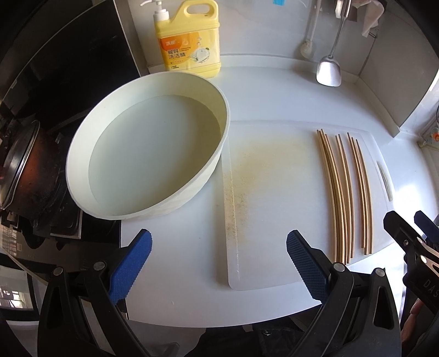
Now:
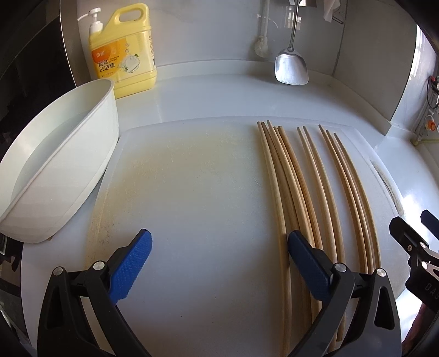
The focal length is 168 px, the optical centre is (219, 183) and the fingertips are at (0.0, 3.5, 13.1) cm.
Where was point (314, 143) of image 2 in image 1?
[344, 149]
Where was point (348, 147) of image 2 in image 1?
[363, 150]
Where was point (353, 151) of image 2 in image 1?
[365, 153]
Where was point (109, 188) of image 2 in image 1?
[232, 171]
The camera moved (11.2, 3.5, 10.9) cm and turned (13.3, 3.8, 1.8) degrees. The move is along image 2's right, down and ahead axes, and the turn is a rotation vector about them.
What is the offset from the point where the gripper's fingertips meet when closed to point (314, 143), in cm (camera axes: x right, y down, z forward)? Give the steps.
Match in image 1: (344, 149)
Lens distortion: too large to triangulate
Depth: about 18.3 cm
Right of the camera: about 11.9 cm
Down from the camera: about -5.0 cm
From the fingertips = (right, down, depth) - fingertips = (11.9, -5.0, 18.3) - (0.0, 3.5, 13.1) = (11.9, -8.5, 5.2) cm
Between the fingers? no
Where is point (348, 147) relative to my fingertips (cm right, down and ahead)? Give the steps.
Match in image 1: (363, 150)
Lens distortion: too large to triangulate
Depth: about 18.7 cm
Right of the camera: about 18.7 cm
Down from the camera: about -5.2 cm
From the fingertips = (right, down, depth) - fingertips = (18.7, -5.2, 18.7) - (0.0, 3.5, 13.1) = (18.7, -8.7, 5.6) cm
Between the fingers? no
